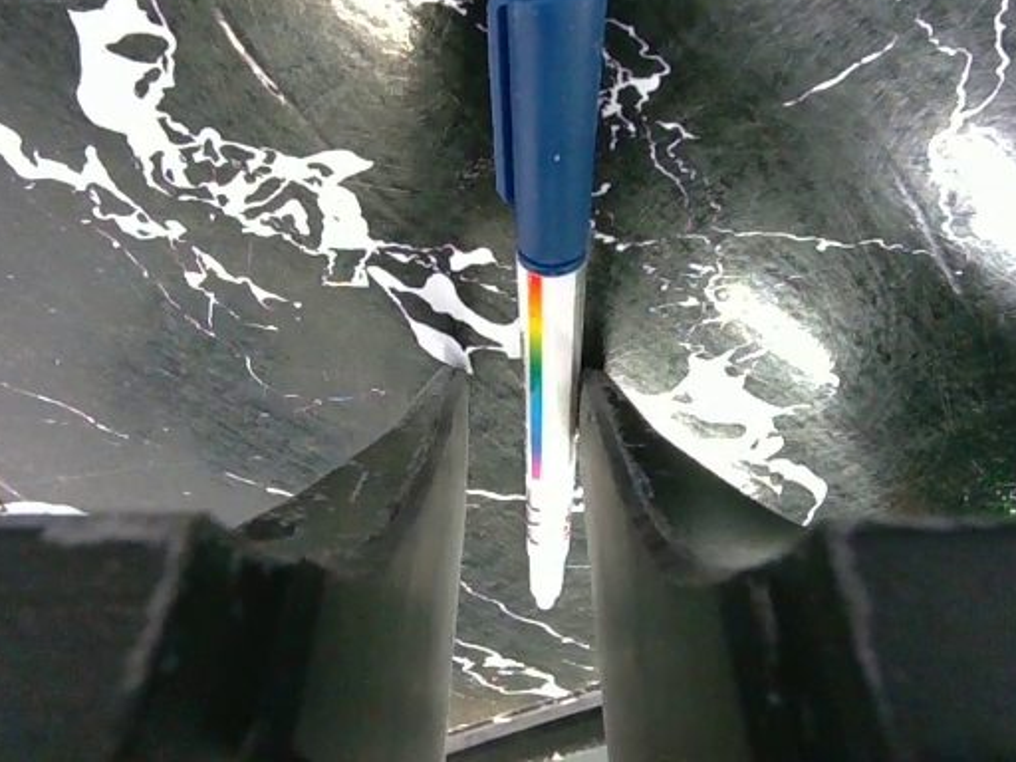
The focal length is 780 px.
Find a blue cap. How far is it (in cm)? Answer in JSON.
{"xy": [548, 16], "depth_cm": 8.9}
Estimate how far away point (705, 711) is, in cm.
5.8
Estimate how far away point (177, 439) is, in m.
0.170
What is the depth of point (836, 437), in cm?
15.9
